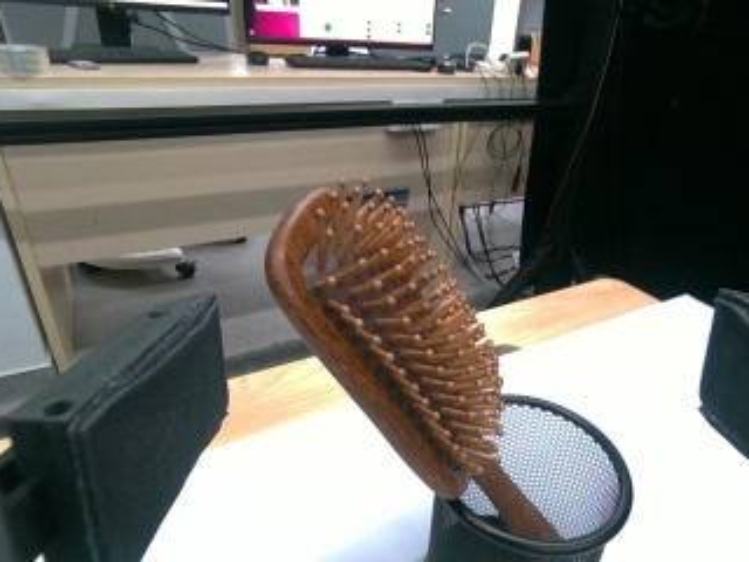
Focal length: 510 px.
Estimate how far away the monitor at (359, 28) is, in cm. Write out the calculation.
True span ≈ 60.4 cm
Opposite edges: (246, 28), (434, 28)
Span in pixels = 434 − 246 = 188 px
Distance = focal length × true span ÷ span in pixels = 510 × 60.4 ÷ 188 = 163.9 cm
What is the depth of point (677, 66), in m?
1.33
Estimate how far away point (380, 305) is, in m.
0.17
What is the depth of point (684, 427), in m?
0.40
